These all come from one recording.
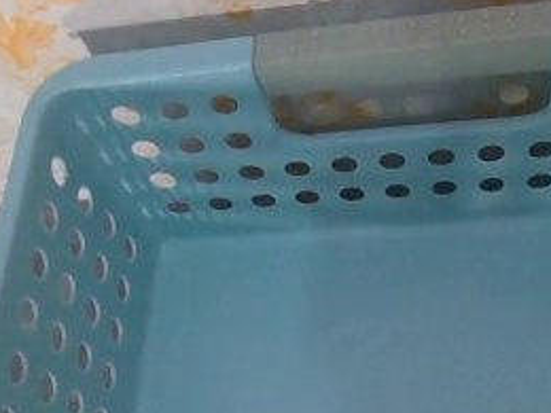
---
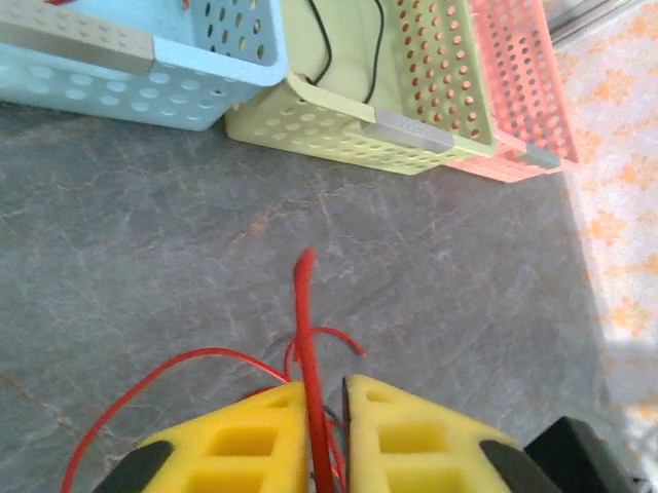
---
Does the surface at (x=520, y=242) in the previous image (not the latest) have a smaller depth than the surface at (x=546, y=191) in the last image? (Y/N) Y.
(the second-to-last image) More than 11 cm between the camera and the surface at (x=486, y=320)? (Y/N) Y.
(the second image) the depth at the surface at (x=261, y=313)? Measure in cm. Roughly 25.6 cm.
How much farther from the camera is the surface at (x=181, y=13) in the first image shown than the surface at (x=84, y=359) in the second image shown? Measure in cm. 5.1 cm.
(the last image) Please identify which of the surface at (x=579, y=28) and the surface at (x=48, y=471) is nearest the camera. The surface at (x=48, y=471).
